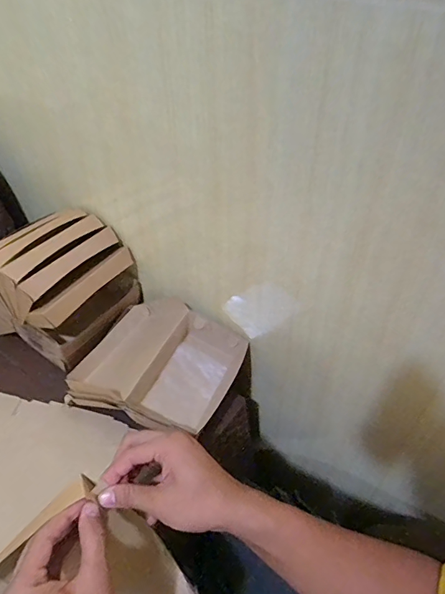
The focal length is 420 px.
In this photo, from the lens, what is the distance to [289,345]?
0.63 m

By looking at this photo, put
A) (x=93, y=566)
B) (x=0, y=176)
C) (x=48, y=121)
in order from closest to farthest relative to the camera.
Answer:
(x=93, y=566) → (x=48, y=121) → (x=0, y=176)

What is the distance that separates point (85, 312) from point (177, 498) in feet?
1.42

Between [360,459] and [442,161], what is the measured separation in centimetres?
49.4

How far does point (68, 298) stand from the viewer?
25.43 inches

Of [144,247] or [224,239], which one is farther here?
[144,247]

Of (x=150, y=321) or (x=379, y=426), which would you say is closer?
(x=379, y=426)

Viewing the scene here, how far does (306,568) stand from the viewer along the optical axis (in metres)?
0.37

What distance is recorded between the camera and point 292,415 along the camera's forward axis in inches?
28.13

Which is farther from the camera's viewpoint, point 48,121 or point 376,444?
point 48,121

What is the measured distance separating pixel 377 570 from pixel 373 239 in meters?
0.32

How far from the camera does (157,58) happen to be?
486 millimetres

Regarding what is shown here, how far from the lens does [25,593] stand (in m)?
0.31

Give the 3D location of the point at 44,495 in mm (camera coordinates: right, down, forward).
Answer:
(-235, 263, 560)

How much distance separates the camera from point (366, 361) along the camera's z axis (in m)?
0.54

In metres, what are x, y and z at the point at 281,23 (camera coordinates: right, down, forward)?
(0.053, -0.247, 0.381)

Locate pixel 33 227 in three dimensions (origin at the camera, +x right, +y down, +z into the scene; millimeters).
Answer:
(-298, -110, 682)

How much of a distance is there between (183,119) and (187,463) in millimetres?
390

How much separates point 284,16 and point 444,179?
0.20 meters

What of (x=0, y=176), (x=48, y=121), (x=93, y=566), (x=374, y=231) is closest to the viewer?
(x=93, y=566)

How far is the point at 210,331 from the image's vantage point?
0.69 metres

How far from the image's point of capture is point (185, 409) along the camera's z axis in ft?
2.04

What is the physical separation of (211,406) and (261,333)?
13.6 cm
